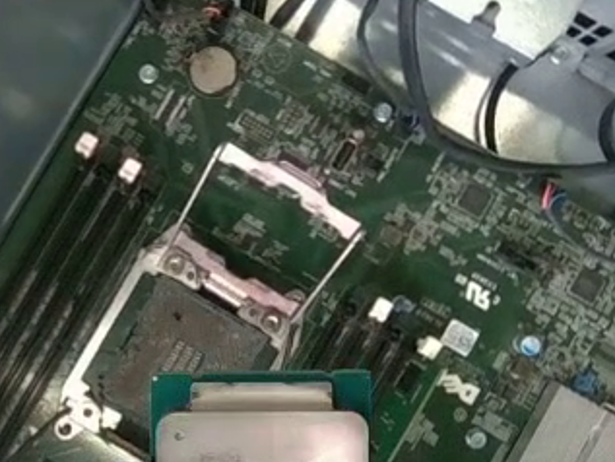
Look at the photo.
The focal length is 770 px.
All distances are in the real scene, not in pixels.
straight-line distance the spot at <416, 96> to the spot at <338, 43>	7 cm.
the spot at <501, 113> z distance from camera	35 cm.
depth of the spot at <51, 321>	31 cm.
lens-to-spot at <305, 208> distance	32 cm.
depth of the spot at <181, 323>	32 cm.
